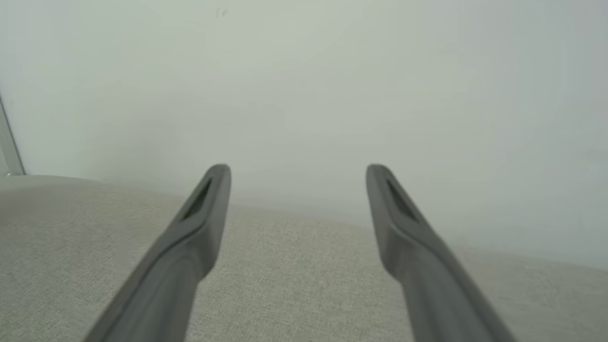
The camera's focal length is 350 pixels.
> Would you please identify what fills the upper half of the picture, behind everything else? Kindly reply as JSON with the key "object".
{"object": "pale wall"}
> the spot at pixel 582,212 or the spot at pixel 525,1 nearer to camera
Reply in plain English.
Comparing how far the spot at pixel 582,212 and the spot at pixel 525,1 are from the camera, the nearer is the spot at pixel 525,1.
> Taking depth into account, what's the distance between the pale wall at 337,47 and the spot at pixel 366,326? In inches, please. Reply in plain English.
The vector from the pale wall at 337,47 to the spot at pixel 366,326 has a length of 15.1 inches.
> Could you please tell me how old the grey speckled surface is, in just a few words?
Can't tell from the photo.
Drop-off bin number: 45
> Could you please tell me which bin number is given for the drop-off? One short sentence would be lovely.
The drop-off bin number is 45.
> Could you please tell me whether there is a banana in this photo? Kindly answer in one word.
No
